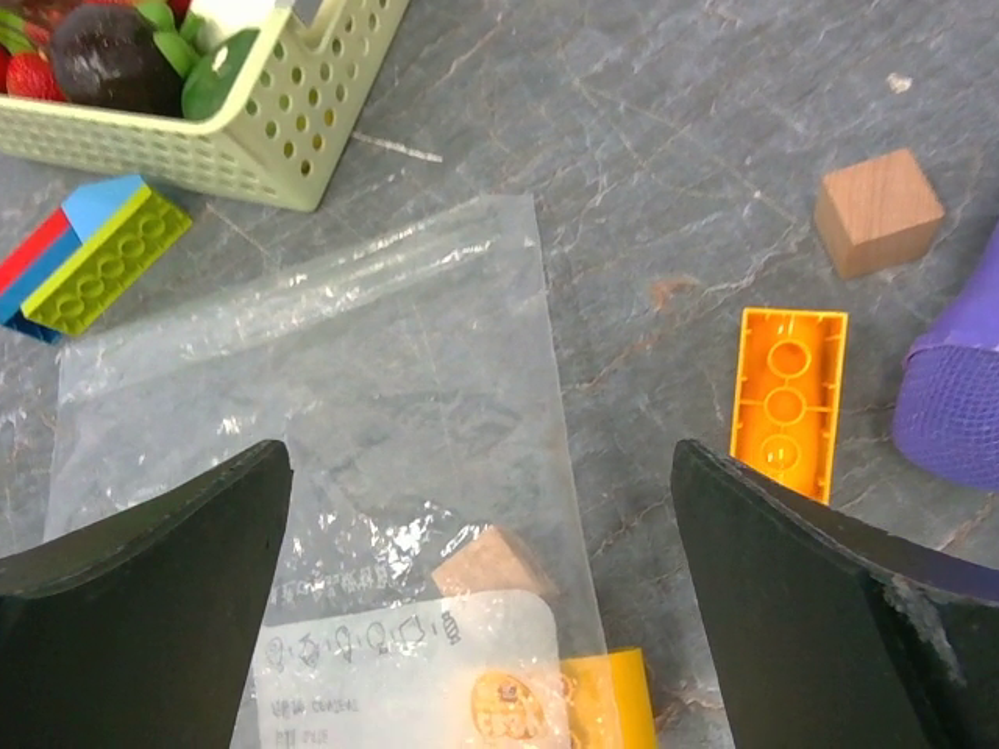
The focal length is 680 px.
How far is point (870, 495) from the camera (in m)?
0.231
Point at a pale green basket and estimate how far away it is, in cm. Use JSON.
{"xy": [258, 155], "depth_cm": 29.8}
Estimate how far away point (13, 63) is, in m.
0.356
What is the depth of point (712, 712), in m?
0.226
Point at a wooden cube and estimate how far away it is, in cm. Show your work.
Position in the image: (878, 206)
Edge pixels: (861, 162), (895, 264)
Size in pixels = √((895 − 861)² + (264 − 162)²) = 108 px
Real size ≈ 3.9 cm
Distance = focal length × real size ÷ size in pixels = 680 × 3.9 ÷ 108 = 24.6 cm
